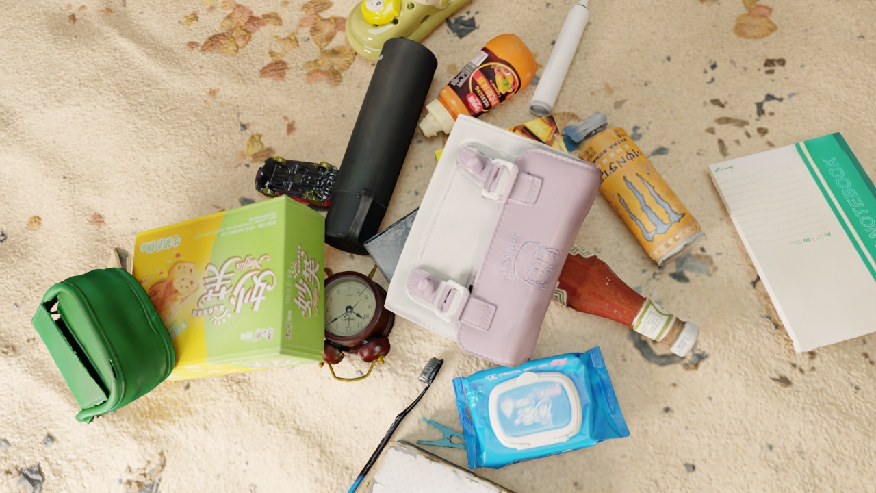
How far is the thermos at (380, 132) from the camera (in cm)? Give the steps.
Edges: (416, 42), (342, 251)
Real span across the view ~ 24.6 cm
Apparent span = sqrt((416 - 342)**2 + (251 - 42)**2) = 222 px
Focal length ~ 630 px
Depth = focal length * real span / apparent span = 630 * 24.6 / 222 = 69.8 cm
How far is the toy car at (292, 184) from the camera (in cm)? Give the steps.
Edges: (257, 171), (332, 186)
Real span across the view ~ 8.9 cm
Apparent span = sqrt((332 - 257)**2 + (186 - 171)**2) = 76 px
Depth = focal length * real span / apparent span = 630 * 8.9 / 76 = 73.8 cm
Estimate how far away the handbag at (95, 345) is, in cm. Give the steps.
Edges: (76, 275), (133, 401)
Real span across the view ~ 13.1 cm
Apparent span = sqrt((133 - 76)**2 + (401 - 275)**2) = 138 px
Depth = focal length * real span / apparent span = 630 * 13.1 / 138 = 59.8 cm
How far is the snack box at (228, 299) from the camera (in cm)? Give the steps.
Edges: (132, 273), (324, 273)
Real span across the view ~ 19.7 cm
Apparent span = 324 - 132 = 192 px
Depth = focal length * real span / apparent span = 630 * 19.7 / 192 = 64.6 cm
